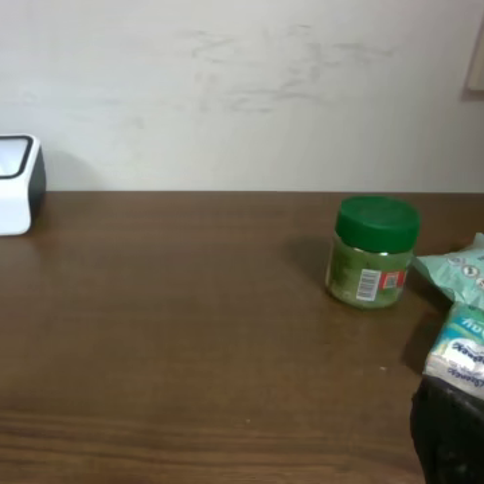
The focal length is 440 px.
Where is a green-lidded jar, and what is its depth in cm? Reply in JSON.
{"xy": [377, 223], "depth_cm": 35.1}
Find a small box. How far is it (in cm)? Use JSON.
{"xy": [0, 182], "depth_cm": 50.1}
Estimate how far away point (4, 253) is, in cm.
48.8
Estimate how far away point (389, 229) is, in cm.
34.6
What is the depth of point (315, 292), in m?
0.42
